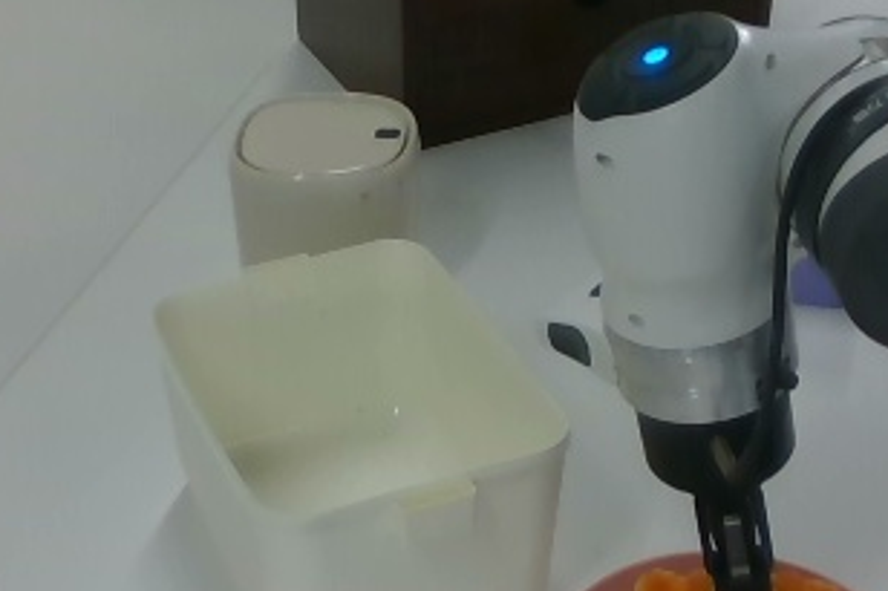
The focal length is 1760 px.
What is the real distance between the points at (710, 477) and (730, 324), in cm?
9.8
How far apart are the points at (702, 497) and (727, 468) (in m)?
0.023
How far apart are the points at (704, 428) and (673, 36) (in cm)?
19.5
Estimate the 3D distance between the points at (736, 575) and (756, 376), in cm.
10.7
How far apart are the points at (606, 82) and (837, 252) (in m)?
0.121
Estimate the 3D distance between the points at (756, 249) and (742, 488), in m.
0.140
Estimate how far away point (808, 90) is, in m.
0.758
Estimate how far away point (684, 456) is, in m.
0.854
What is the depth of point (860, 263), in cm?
70.5
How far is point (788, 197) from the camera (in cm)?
76.9
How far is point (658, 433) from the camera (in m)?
0.856
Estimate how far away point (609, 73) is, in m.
0.756
